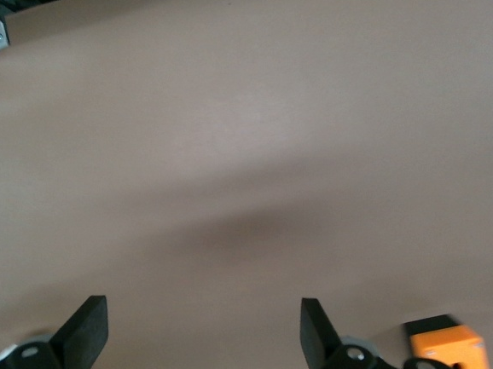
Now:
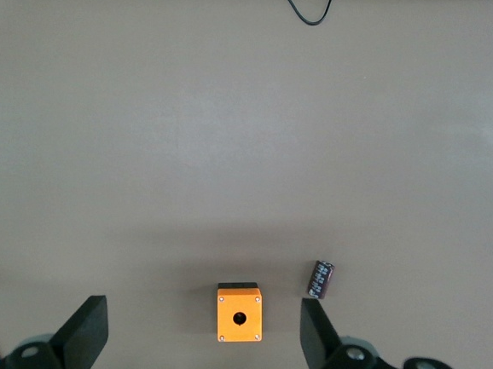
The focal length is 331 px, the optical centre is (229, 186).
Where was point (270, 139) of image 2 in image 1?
[435, 140]
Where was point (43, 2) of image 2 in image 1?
[123, 48]
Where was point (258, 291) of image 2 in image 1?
[468, 330]
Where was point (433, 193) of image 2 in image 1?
out of view
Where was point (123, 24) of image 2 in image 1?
[222, 46]
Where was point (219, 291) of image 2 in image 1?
[418, 339]
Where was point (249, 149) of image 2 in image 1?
[410, 159]
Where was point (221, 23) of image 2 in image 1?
[343, 11]
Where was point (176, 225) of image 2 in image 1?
[339, 269]
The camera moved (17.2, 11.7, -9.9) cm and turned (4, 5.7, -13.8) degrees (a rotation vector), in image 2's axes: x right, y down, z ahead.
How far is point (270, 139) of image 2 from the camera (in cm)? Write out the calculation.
Same point in image 1: (435, 140)
Lens distortion: small
With the camera's turn undone = (435, 140) rotated by (-4, -5.7, 13.8) degrees = (394, 209)
Parallax in x = 394 - 270 = 124 px
Pixels from centre = 394 - 229 = 165 px
Depth = (focal length × move right - pixels from centre × move ahead) / parallax = (331 × 17.2 - 165 × (-9.9)) / 124 = (5693.2 - (-1633.5)) / 124 = 7326.7 / 124 = 59.1 cm
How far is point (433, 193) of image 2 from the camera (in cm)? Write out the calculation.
Same point in image 1: out of view, so can't triangulate
Depth by eye ≈ 59.8 cm
